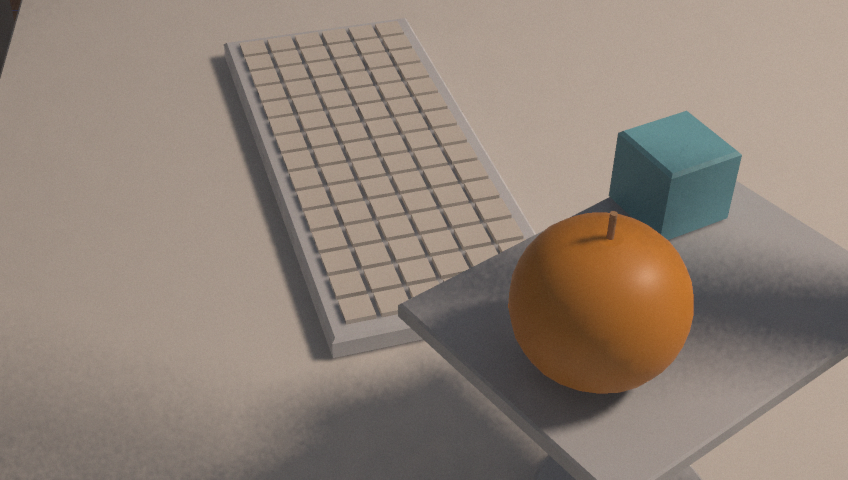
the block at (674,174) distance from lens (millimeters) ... 462
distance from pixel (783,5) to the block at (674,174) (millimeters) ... 498
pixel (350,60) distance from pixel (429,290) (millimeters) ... 370
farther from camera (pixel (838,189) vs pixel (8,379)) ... pixel (838,189)
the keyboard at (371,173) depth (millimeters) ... 703
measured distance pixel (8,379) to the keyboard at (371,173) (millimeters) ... 232
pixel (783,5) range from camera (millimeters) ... 903
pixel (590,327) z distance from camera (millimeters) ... 384
